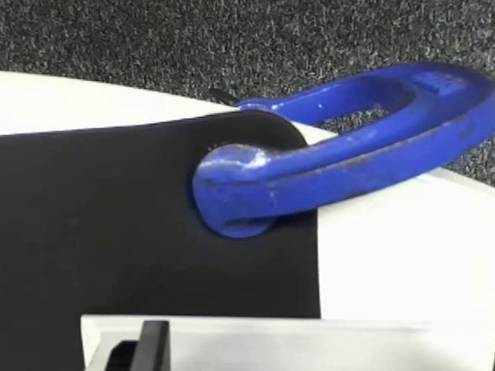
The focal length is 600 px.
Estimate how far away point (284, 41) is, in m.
0.848
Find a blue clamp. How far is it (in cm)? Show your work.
Position in the image: (254, 184)
Edge pixels: (192, 189), (490, 79)
Size in the image = sqrt((490 - 192)^2 + (189 - 79)^2) = 318 px
Actual size: about 9.3 cm
Distance from the camera = focal length * actual size / size in the image = 600 * 9.3 / 318 = 17.5 cm
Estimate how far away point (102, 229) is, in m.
0.191
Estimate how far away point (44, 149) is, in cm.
18.2
